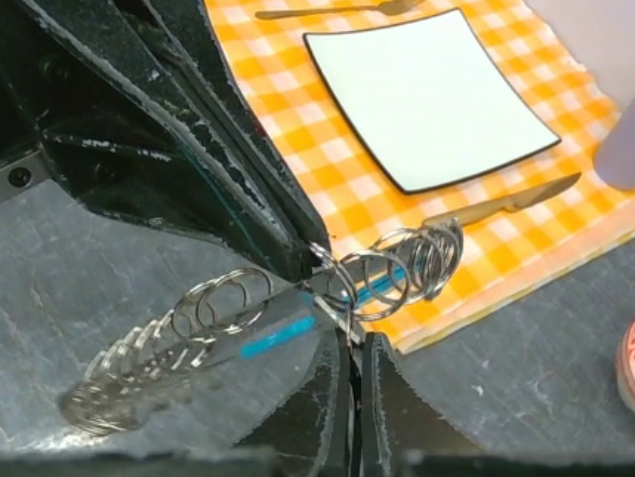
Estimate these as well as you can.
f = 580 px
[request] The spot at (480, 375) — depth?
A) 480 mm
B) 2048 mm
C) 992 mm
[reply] A
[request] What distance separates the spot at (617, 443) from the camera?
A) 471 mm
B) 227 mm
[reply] A
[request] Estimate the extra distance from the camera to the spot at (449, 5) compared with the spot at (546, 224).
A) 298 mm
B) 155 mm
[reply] B
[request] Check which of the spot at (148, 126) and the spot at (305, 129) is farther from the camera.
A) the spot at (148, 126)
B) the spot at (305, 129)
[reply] B
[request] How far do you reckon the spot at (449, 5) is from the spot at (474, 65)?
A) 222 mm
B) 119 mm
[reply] B
